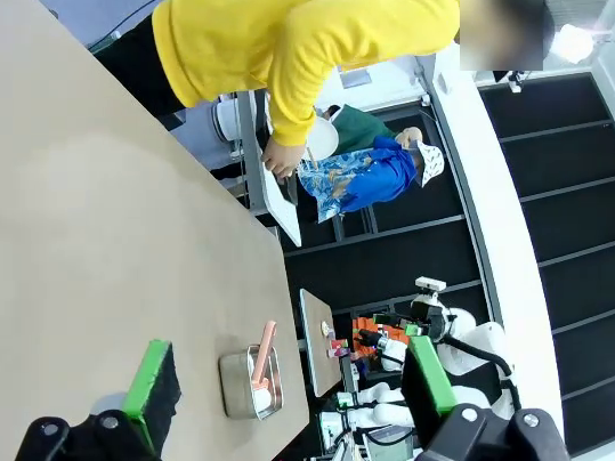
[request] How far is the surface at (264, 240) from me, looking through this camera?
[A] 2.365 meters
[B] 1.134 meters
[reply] [B] 1.134 meters
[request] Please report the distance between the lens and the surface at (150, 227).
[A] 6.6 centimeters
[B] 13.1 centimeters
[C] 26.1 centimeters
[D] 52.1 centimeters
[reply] [D] 52.1 centimeters
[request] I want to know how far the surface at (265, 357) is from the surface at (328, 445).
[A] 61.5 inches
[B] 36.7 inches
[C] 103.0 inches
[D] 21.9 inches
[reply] [A] 61.5 inches
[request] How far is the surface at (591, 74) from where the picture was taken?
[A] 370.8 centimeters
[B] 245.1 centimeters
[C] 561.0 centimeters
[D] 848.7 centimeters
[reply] [A] 370.8 centimeters
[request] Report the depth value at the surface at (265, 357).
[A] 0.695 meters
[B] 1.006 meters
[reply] [A] 0.695 meters
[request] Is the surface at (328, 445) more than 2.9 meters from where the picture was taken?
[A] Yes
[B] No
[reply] [B] No
